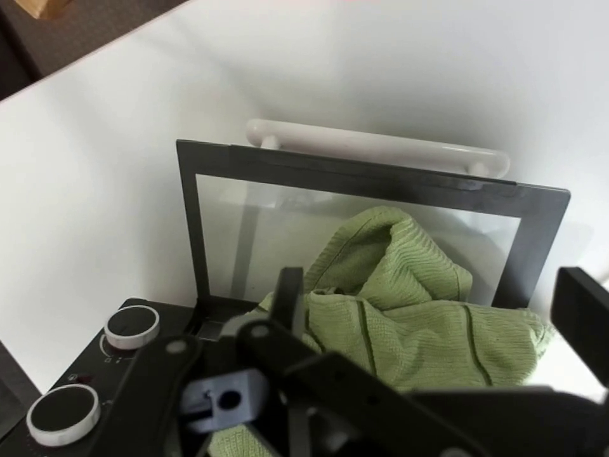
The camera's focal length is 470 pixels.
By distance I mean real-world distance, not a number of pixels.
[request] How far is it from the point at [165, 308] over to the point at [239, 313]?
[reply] Just about 70mm.
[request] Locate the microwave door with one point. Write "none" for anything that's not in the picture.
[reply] [372, 174]
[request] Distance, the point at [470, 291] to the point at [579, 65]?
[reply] Roughly 183mm in a straight line.
